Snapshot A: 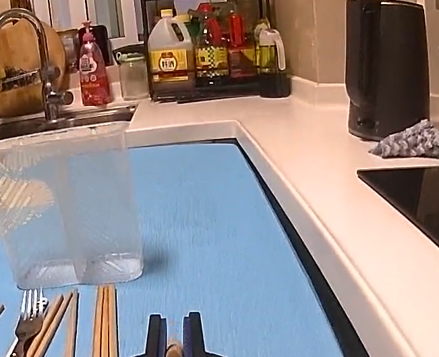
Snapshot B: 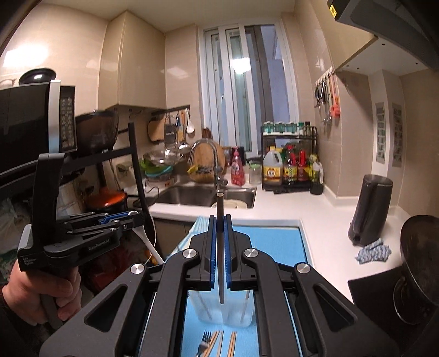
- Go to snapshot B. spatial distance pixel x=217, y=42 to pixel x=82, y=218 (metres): 1.647
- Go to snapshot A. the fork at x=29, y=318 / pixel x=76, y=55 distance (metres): 1.177
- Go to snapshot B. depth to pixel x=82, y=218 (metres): 0.167
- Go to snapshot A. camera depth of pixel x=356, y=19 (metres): 0.611
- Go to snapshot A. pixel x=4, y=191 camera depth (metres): 0.363
